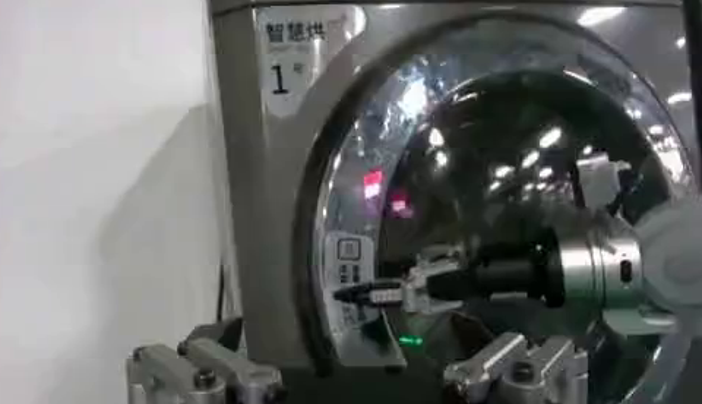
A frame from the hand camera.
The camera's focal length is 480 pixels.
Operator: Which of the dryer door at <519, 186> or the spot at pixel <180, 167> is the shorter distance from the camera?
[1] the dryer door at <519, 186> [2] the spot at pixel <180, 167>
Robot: [1]
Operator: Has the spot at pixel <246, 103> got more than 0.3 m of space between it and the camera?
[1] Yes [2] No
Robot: [1]
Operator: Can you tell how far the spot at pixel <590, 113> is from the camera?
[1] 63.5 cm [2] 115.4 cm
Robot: [1]
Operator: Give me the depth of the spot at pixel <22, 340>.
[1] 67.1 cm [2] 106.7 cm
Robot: [2]
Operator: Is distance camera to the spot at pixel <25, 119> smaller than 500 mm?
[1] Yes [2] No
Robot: [2]
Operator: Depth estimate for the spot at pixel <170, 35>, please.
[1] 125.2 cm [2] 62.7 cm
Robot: [1]
